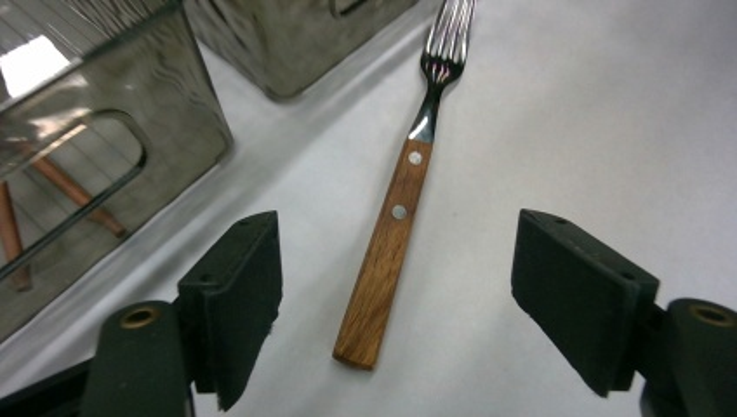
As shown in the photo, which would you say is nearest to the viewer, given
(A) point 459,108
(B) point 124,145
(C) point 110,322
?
(C) point 110,322

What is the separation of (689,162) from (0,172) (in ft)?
0.913

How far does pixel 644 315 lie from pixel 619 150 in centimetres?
16.1

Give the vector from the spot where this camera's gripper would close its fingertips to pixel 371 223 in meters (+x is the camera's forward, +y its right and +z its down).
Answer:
(0.052, -0.008, -0.001)

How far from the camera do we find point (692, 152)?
0.198 metres

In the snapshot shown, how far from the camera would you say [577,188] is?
0.182m

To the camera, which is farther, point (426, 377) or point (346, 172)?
point (346, 172)

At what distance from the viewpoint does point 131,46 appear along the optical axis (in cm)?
10.0

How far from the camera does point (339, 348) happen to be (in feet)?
0.442

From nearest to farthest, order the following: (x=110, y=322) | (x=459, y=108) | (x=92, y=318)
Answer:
1. (x=110, y=322)
2. (x=92, y=318)
3. (x=459, y=108)

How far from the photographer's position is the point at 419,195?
0.526 feet

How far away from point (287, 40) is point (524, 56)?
0.138 metres

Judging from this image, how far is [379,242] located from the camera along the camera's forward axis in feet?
0.495

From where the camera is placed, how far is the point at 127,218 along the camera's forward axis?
0.142m

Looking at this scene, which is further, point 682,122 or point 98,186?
point 682,122

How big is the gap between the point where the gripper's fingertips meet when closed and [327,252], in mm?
53

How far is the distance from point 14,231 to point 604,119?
0.268 metres

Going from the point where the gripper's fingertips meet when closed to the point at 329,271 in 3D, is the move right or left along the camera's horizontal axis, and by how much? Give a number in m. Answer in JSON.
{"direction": "left", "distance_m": 0.026}

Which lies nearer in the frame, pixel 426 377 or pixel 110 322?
pixel 110 322

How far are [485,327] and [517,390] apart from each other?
25 mm

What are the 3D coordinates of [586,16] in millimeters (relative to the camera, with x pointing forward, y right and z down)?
(234, 136, -120)

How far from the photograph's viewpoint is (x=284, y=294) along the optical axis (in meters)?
0.150

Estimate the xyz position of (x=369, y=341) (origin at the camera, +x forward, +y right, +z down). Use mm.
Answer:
(136, 0, 48)

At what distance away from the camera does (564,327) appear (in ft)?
0.263

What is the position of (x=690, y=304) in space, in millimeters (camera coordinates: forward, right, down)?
(64, 55, 17)

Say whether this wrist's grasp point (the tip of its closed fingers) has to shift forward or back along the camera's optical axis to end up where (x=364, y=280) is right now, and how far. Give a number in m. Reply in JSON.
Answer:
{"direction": "forward", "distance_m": 0.031}

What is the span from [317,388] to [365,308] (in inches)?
1.33
